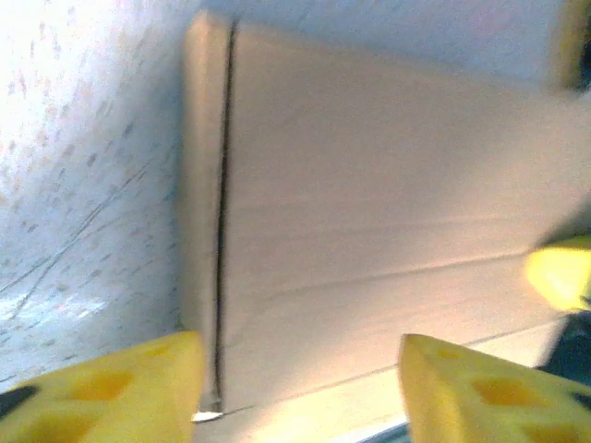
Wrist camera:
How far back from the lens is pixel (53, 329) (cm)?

roughly 16.1 centimetres

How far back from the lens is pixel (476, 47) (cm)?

roughly 29.1 centimetres

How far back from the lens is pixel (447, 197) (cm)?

roughly 19.1 centimetres

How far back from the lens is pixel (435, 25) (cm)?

roughly 25.0 centimetres

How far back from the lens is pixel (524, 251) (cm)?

roughly 24.6 centimetres

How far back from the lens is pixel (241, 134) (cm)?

roughly 13.0 centimetres

